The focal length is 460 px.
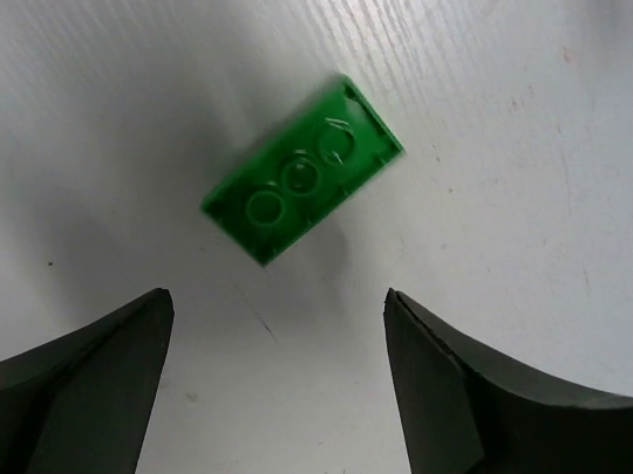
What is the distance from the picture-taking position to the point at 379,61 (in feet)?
0.497

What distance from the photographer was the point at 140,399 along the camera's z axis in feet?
0.385

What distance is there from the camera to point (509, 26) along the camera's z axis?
151 millimetres

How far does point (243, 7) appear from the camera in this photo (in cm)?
14.0

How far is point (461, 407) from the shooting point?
83 mm

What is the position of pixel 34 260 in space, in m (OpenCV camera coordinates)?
(-0.107, 0.009, 0.169)

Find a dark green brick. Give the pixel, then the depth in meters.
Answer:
(303,172), 0.158 meters

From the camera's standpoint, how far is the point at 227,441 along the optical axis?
0.739 ft

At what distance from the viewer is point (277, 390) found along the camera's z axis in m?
0.213

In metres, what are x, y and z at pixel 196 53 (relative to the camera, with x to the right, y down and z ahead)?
(-0.038, -0.058, 0.144)

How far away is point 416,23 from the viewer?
5.81 inches

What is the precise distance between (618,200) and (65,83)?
0.207 metres

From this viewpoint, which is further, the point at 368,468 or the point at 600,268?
the point at 368,468

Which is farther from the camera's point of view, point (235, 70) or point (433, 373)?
point (235, 70)

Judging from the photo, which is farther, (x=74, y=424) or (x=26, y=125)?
(x=26, y=125)

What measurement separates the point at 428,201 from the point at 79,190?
5.03 inches

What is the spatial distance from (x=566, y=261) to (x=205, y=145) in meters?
0.155

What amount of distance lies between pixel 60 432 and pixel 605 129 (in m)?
0.192
